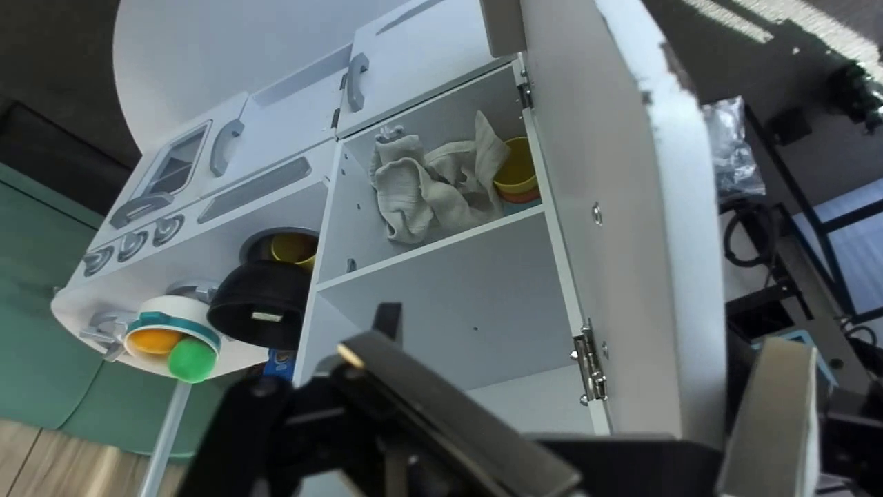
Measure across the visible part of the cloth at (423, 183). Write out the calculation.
Actual span ≈ 17.0 cm
Endpoints: (377, 195), (502, 164)
Apparent span = √((502 - 377)² + (195 - 164)²) = 129 px
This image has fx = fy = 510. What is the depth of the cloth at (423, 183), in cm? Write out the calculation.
Distance = focal length · actual span / apparent span = 510 · 17.0 / 129 = 67.2 cm
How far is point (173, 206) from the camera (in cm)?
79.5
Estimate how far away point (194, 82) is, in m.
1.02
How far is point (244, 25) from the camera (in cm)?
92.9
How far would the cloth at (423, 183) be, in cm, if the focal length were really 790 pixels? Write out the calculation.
Distance = focal length · actual span / apparent span = 790 · 17.0 / 129 = 104.1 cm
